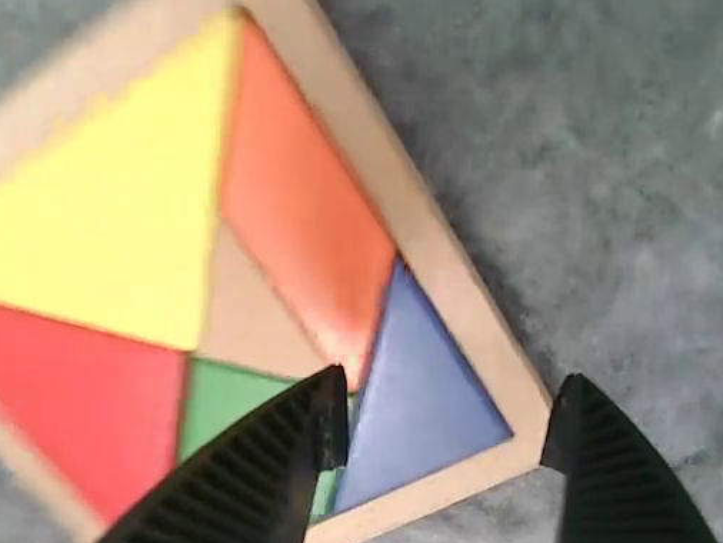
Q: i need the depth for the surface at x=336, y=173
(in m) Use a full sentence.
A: The surface at x=336, y=173 sits 0.13 m from the camera.
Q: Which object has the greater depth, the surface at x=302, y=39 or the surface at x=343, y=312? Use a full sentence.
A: Of the surface at x=302, y=39 and the surface at x=343, y=312, the one sitting further away is the surface at x=343, y=312.
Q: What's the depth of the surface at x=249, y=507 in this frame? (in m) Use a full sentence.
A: The camera is separated from the surface at x=249, y=507 by 0.09 m.
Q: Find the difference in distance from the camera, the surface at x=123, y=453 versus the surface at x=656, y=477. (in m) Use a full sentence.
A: Subtracting the depth of the surface at x=656, y=477 from that of the surface at x=123, y=453 gives 0.08 m.
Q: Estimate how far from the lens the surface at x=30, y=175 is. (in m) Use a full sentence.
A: The picture puts the surface at x=30, y=175 at a depth of 0.14 m.
